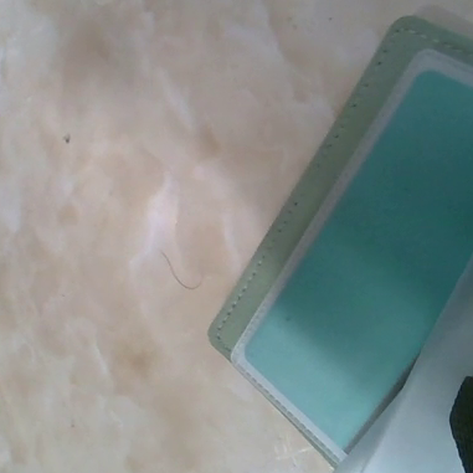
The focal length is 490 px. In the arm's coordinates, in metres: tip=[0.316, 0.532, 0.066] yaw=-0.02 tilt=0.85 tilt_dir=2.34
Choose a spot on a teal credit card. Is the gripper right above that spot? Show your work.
Teal credit card: pixel (332, 343)
Going straight down, the gripper lands at: (312, 373)
Error right in the picture ≈ 0.006 m
Error up in the picture ≈ 0.008 m
Picture right, in the arm's axes = (cos(yaw), sin(yaw)) = (cos(-0.02), sin(-0.02)) = (1.000, -0.020)
Picture up, in the arm's axes = (-sin(yaw), cos(yaw)) = (0.020, 1.000)
Move = error right · picture right + error up · picture up = 0.006 · (1.000, -0.020) + 0.008 · (0.020, 1.000) = (0.006, 0.008) m
Goal = tip + move = (0.316, 0.532) + (0.006, 0.008) = (0.322, 0.540) m
Distance to move = √(0.006² + 0.008²) = 0.010 m
Lined up (within 0.02 m)? 0.010 < 0.02, so yes
